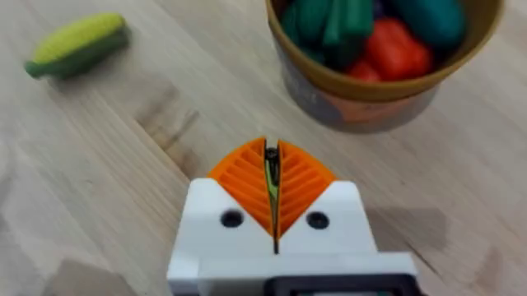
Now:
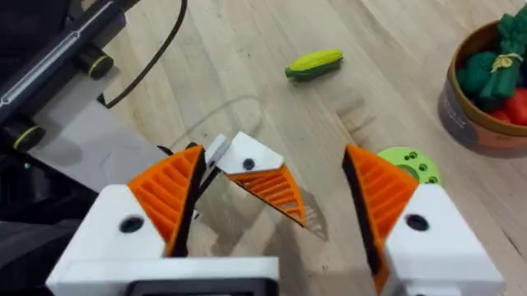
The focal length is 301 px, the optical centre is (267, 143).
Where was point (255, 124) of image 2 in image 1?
[2, 175]
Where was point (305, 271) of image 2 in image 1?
out of view
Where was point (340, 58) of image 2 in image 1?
[121, 27]
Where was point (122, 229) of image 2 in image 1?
on the gripper
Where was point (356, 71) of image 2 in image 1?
[155, 45]
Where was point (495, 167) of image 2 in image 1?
[376, 146]
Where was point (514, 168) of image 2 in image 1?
[399, 140]
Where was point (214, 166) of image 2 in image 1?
out of view
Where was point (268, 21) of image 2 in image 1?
out of view
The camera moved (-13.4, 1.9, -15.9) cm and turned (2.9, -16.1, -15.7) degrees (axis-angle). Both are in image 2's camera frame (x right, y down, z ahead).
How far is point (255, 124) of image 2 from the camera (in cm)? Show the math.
Same point in image 1: (2, 175)
Lens distortion: small
With the camera's turn undone = (2, 175) rotated by (-2.9, 16.1, 15.7) degrees = (123, 133)
Parallax in x = 123 - 255 = -132 px
Pixels from centre = 123 - 267 = -144 px
Depth = (focal length * move right - pixels from centre * move ahead) / parallax = (301 * (-13.4) - (-144) * (-15.9)) / (-132) = (-4033.4 - 2289.6) / (-132) = -6323 / (-132) = 47.9 cm
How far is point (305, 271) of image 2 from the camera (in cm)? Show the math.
Same point in image 1: out of view, so can't triangulate
Depth by eye ≈ 39.0 cm
